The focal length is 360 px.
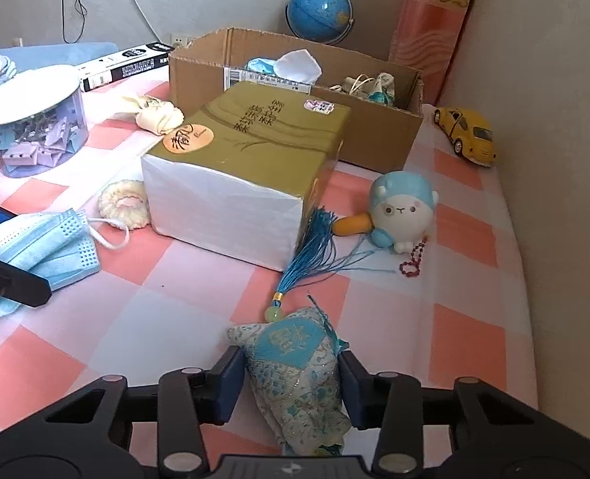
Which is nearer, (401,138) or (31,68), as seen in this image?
(401,138)

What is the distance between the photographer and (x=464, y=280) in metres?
0.233

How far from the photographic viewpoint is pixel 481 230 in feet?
0.916

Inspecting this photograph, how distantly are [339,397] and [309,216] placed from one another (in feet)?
0.390

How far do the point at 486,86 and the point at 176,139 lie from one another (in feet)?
1.646

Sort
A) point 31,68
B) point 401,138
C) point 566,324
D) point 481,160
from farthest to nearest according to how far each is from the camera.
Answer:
1. point 31,68
2. point 481,160
3. point 401,138
4. point 566,324

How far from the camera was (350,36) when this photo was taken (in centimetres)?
113.1

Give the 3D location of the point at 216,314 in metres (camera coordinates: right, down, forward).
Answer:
(-0.042, 0.040, 0.189)

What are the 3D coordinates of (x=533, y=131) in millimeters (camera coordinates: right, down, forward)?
(241, -116, 302)

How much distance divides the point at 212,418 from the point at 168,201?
142 mm

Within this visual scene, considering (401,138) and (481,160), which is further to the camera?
(481,160)

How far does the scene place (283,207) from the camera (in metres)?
0.180

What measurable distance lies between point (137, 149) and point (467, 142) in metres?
0.335

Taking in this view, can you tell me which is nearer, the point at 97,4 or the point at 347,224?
the point at 347,224

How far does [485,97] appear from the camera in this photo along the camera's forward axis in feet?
1.565

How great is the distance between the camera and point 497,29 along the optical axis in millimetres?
460

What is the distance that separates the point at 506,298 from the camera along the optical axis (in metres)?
0.228

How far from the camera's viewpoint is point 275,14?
113.2cm

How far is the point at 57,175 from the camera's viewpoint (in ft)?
0.847

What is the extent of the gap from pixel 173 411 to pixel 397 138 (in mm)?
269

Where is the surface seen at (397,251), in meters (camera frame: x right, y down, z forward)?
(0.068, 0.008, 0.236)

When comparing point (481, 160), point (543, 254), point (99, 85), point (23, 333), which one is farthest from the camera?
point (99, 85)

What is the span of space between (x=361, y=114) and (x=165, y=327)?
214mm
